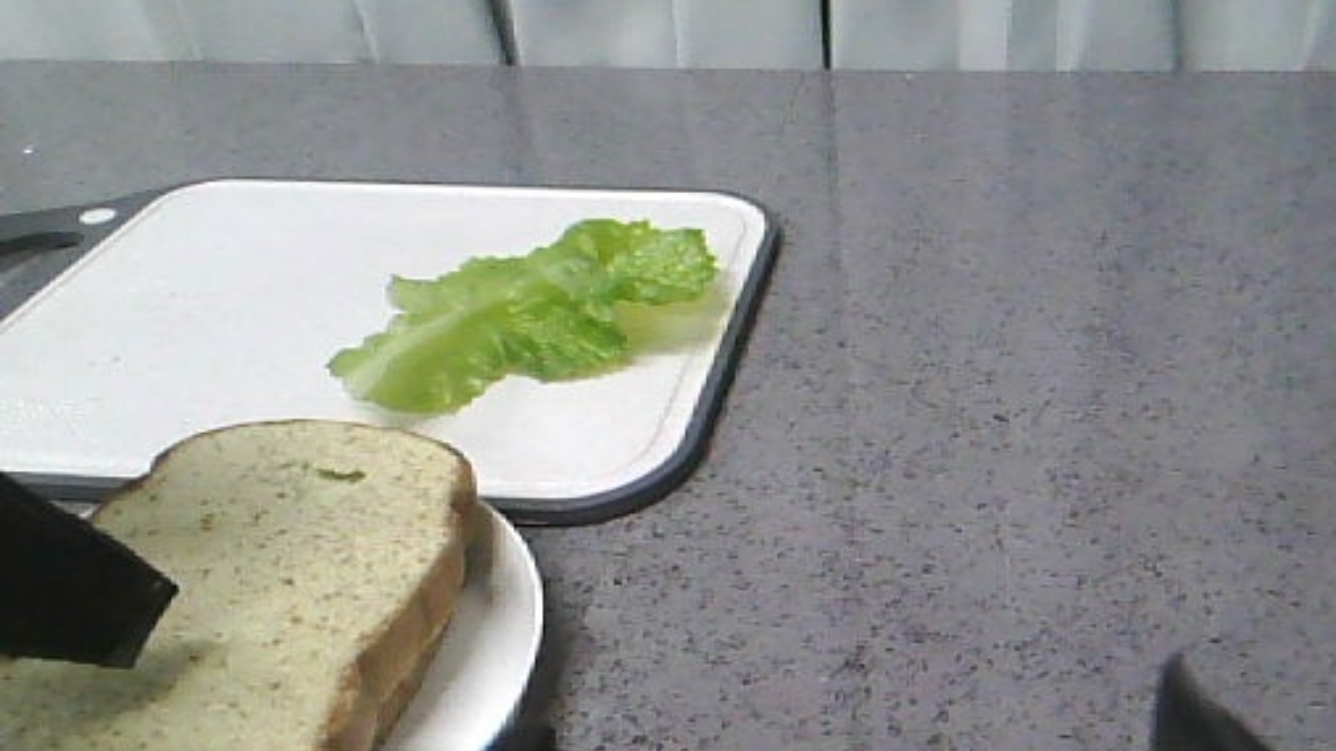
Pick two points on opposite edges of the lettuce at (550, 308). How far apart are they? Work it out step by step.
Physical span ≈ 14.9 cm
Edge pixels: (333, 373), (712, 260)
Span in pixels = √((712 - 333)² + (373 - 260)²) = 395 px
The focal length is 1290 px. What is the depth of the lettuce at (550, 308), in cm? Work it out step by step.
Depth = focal length · physical span / span in pixels = 1290 · 14.9 / 395 = 48.7 cm
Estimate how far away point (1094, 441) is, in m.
0.459
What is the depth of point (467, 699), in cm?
36.0
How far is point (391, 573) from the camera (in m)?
0.352
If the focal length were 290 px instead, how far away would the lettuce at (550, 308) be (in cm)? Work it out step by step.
Depth = focal length · physical span / span in pixels = 290 · 14.9 / 395 = 10.9 cm
